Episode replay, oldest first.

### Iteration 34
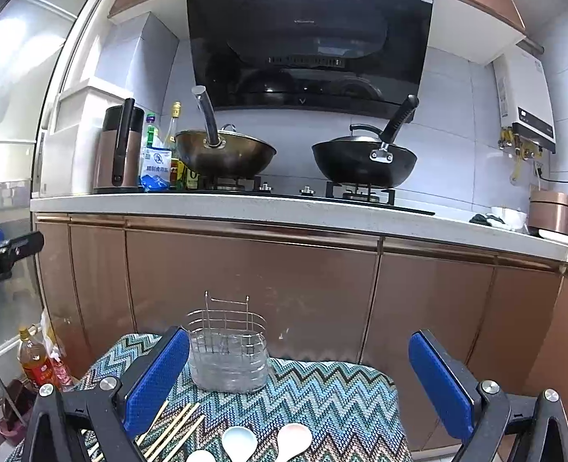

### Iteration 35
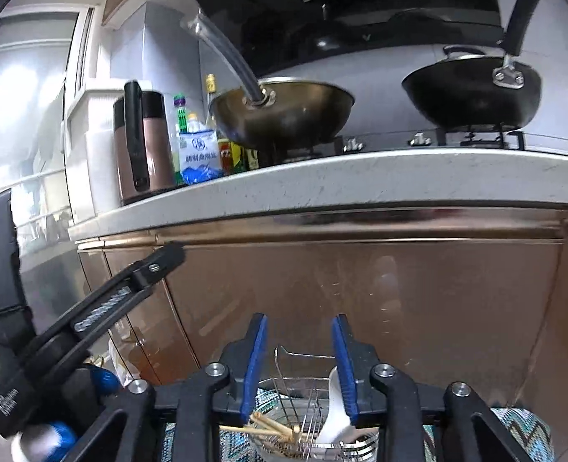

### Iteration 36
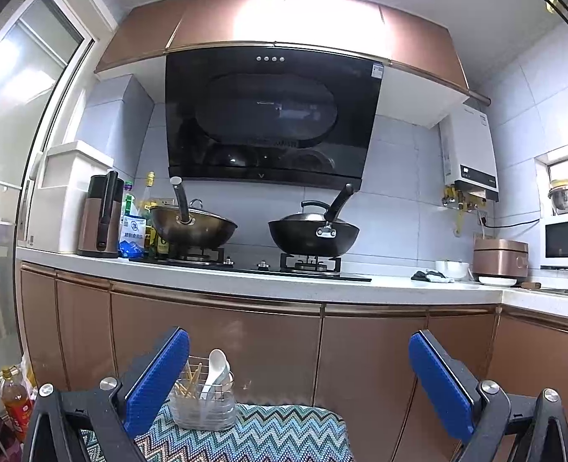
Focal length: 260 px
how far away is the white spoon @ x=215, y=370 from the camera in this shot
444 mm.

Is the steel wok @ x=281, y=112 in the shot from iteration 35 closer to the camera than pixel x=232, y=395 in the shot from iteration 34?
No.

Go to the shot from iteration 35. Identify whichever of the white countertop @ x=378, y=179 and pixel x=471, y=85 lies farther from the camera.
Pixel x=471, y=85.

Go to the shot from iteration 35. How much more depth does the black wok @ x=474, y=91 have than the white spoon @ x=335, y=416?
125 mm.

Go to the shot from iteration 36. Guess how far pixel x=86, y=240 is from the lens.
628 mm.

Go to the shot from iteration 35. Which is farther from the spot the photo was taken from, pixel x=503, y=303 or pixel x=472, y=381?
Pixel x=472, y=381.

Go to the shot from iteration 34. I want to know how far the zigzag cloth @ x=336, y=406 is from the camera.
356 mm.

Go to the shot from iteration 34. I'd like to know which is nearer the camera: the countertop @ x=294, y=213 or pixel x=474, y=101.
The countertop @ x=294, y=213.

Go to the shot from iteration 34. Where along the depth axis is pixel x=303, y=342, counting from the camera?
506 mm.

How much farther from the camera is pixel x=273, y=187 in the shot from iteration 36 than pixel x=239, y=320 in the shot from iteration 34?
666 mm.

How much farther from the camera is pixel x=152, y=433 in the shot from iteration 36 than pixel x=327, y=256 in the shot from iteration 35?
93 mm.

